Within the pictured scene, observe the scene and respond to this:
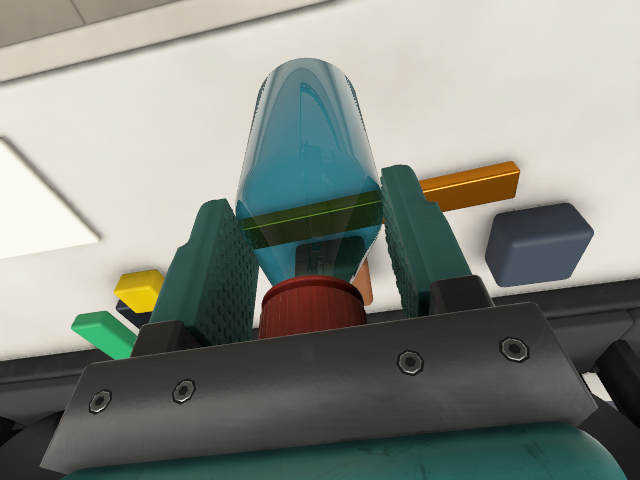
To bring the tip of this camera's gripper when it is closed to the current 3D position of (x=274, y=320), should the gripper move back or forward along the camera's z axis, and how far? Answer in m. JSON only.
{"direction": "back", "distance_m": 0.048}

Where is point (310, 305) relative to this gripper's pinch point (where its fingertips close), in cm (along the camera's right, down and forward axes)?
(0.0, 2.3, -4.9)

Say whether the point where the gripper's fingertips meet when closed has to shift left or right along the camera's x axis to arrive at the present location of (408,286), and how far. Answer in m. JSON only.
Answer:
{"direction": "right", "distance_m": 0.026}

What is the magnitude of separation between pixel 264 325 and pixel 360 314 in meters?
0.03

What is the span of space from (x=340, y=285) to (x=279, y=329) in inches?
0.80

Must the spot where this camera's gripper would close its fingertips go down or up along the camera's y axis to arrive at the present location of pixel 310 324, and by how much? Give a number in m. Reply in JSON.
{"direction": "down", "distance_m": 0.027}

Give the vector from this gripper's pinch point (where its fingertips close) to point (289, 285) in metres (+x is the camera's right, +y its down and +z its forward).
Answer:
(-0.005, 0.019, -0.042)

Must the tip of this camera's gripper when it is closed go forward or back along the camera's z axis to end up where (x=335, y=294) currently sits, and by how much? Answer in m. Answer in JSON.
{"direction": "back", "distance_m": 0.046}

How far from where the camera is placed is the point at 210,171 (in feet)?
1.04

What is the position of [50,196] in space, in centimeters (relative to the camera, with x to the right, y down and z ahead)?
(-25.8, -4.2, 32.2)

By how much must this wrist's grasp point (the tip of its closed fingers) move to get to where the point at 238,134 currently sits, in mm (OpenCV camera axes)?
(-67, -84, 158)

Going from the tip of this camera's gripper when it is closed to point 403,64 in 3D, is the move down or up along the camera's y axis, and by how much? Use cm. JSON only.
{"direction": "up", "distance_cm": 12.4}

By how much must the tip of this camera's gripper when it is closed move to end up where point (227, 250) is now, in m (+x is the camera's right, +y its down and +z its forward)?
(-0.028, 0.011, -0.019)

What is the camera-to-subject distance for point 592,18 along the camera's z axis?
0.23 meters

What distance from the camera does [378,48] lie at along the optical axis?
0.800 feet

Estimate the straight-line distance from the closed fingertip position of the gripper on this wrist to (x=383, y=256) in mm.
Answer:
293

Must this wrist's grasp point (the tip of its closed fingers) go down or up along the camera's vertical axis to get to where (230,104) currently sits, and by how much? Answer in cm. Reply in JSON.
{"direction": "up", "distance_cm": 10.2}

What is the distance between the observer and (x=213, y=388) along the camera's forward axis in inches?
2.52

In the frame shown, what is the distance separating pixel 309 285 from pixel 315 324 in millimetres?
13

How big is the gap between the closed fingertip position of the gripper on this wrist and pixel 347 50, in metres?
0.17
